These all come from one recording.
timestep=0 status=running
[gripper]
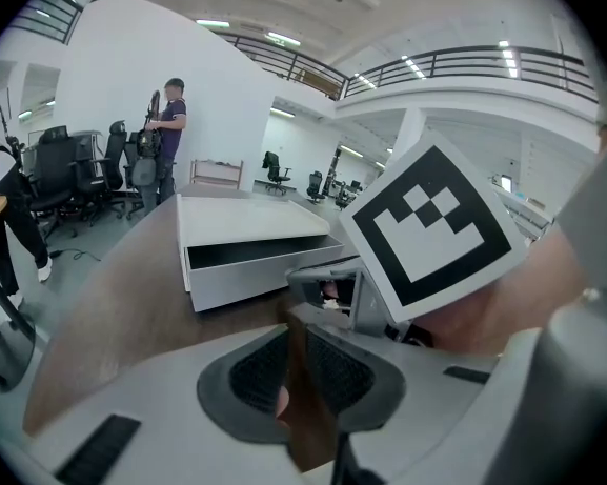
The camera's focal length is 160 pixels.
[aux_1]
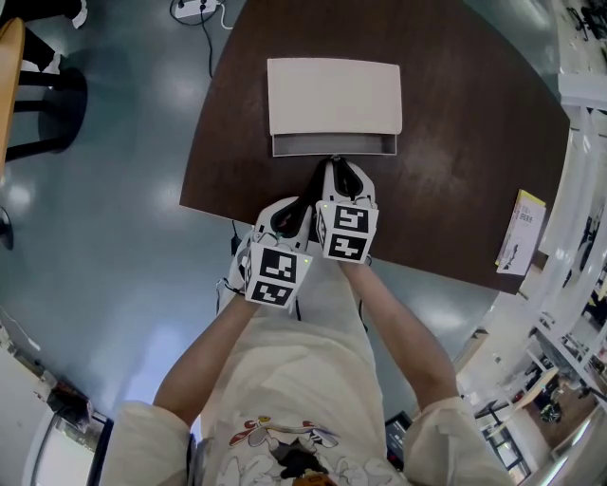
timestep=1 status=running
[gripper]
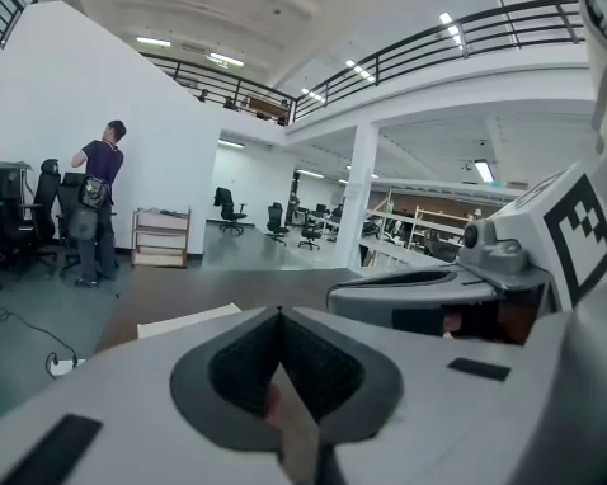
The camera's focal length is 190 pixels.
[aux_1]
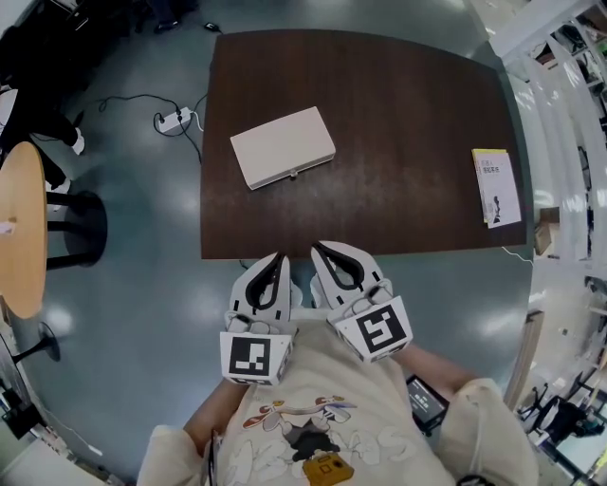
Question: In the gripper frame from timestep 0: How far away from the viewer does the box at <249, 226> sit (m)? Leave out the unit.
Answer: 0.22

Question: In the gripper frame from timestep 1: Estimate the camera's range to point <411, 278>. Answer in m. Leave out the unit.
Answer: 0.15

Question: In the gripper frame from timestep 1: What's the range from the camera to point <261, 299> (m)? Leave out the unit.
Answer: 0.74

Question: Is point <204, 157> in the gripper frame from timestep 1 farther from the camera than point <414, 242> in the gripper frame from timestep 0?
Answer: yes

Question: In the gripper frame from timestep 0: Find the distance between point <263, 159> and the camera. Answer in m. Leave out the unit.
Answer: 4.54

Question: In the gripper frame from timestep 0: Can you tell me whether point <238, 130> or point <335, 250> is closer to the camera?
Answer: point <335, 250>

